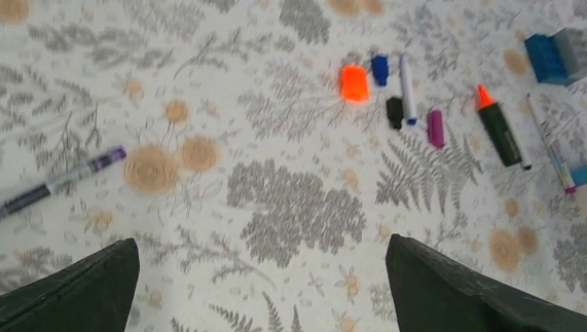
[request] Distance of the spot at column 23, row 29 from camera < 200 mm?
[reply] No.
[request] Am I right that the spot at column 462, row 253 is closer to the camera than the spot at column 547, row 61, or not?
[reply] Yes.
[request] What distance separates the spot at column 237, row 205 from the camera? Give it in millimetres.
[reply] 349 mm.
[request] The spot at column 417, row 127 vs the spot at column 567, row 104, which is nearer the lens?
[reply] The spot at column 417, row 127.
[request] The spot at column 538, row 28 is how far from the camera? Give it in millimetres.
[reply] 655 mm.
[request] how far the spot at column 237, row 205 from the spot at column 462, row 253
Give it in millimetres.
[reply] 236 mm.
[request] need distance the spot at column 547, row 61 to the spot at column 567, row 104
Give it in millimetres.
[reply] 69 mm.
